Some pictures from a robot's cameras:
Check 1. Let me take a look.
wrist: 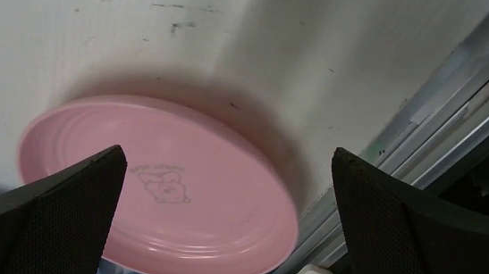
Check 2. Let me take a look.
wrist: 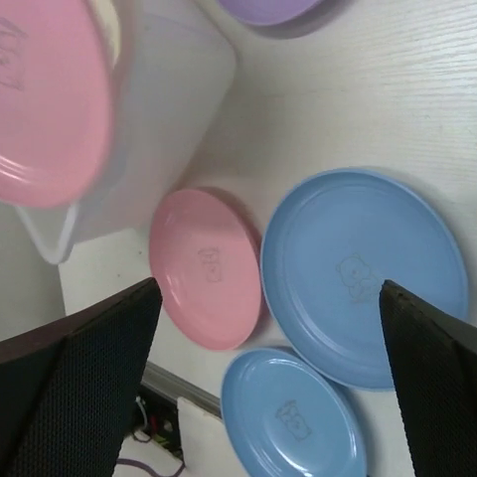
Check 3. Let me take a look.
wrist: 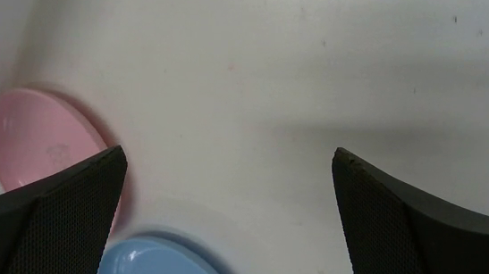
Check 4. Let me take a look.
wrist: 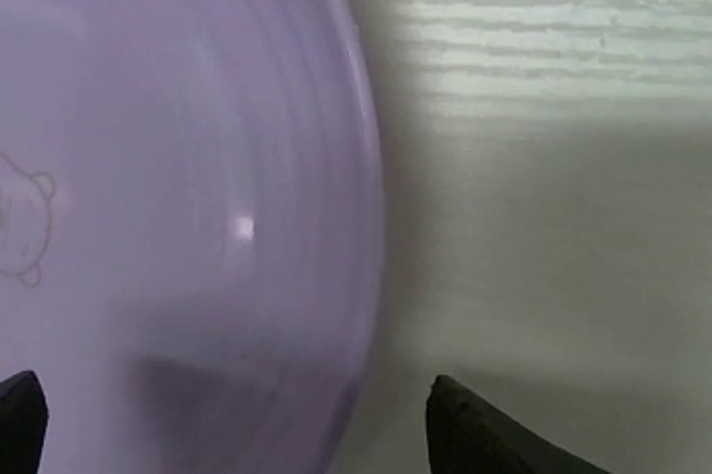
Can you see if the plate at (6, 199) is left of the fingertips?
yes
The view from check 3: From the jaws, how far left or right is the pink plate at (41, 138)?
left: 23.1 centimeters
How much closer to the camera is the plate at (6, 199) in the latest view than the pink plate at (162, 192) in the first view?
9.1 centimeters
